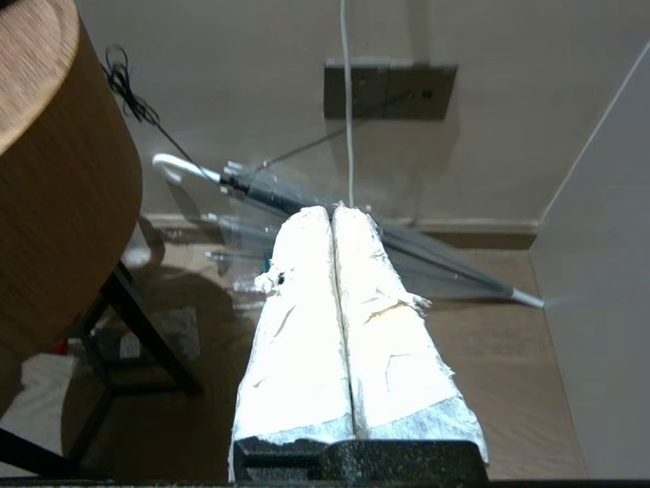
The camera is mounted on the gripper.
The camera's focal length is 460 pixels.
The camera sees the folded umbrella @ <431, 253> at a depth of 79.3 cm.
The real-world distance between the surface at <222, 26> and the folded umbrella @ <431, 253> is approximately 47.6 cm.
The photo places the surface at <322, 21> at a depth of 55.4 cm.
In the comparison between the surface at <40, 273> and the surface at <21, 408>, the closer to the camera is the surface at <40, 273>.
